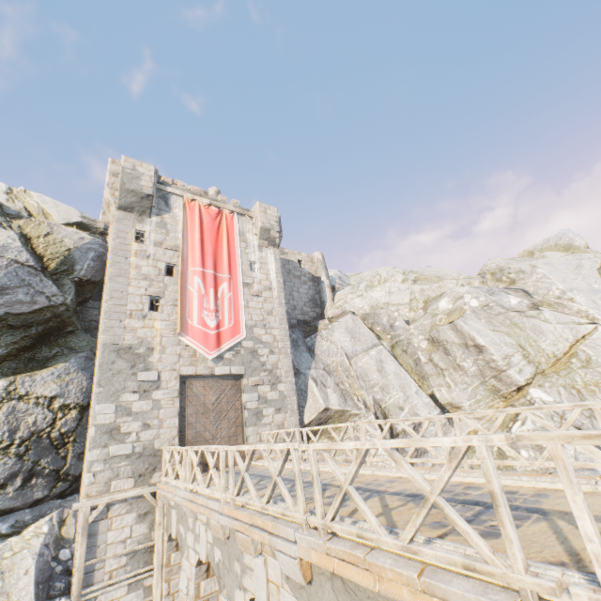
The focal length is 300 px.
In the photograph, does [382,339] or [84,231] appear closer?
[84,231]

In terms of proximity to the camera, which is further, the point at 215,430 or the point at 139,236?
the point at 139,236

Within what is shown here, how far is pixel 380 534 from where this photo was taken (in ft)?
11.1

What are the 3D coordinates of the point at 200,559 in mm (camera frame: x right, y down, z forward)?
(-2553, 6605, 7672)

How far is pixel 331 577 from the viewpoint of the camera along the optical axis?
165 inches

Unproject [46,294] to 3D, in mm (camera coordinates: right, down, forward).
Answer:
(-10500, -252, 12422)

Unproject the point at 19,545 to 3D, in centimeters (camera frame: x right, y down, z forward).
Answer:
(-895, 778, 956)

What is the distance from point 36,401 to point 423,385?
1933cm

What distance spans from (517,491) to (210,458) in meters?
6.51

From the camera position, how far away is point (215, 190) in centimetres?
2445

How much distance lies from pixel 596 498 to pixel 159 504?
12319 millimetres

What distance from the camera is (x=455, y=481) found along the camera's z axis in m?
6.18

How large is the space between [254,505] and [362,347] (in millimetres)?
15446

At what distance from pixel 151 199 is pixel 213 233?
336 centimetres

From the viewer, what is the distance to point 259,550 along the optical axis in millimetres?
5605

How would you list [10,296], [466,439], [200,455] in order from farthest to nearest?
[10,296], [200,455], [466,439]

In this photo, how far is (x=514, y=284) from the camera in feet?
71.8

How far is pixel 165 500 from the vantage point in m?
10.5

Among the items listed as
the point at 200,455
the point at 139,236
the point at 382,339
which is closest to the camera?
the point at 200,455

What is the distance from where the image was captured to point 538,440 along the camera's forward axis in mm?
2338

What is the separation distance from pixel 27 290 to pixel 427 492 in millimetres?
15267

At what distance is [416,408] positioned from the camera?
56.8ft

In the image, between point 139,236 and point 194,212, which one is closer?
point 139,236
